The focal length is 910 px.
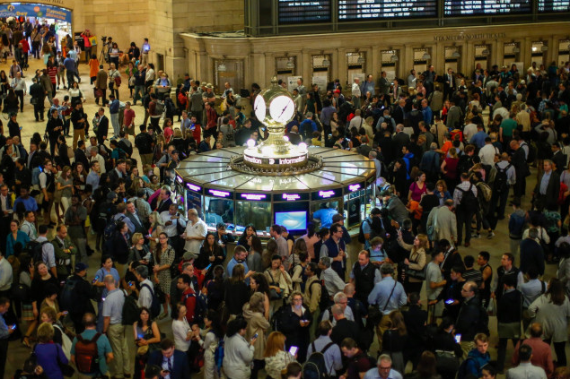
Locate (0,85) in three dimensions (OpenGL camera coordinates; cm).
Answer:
(-888, 325, -2809)

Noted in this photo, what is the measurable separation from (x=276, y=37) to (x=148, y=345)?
52.9 ft

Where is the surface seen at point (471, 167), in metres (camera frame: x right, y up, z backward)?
(3.30, 0.40, -16.09)

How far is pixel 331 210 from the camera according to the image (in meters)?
14.5

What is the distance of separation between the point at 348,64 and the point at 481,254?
15.9m

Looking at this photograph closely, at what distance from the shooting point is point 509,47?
28.5 meters

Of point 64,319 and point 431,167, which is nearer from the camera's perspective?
point 64,319

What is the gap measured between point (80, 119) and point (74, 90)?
129 inches

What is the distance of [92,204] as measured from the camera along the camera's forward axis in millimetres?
14854

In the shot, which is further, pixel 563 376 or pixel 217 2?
pixel 217 2

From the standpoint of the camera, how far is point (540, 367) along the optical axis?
9.23 metres

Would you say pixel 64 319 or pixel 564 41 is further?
pixel 564 41

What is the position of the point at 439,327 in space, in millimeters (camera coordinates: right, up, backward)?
(1665, -1491, -9828)

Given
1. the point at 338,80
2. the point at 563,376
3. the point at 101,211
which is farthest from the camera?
the point at 338,80

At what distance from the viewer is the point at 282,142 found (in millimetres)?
15901

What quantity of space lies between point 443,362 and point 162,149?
9619 mm

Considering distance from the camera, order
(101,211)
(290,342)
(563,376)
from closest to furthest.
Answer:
(563,376)
(290,342)
(101,211)

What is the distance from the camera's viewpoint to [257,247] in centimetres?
1215

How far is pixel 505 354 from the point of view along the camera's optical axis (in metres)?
11.8

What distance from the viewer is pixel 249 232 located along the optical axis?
1253 cm

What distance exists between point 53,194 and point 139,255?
4525 mm

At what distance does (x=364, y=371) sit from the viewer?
9096 mm

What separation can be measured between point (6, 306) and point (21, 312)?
1.53 metres
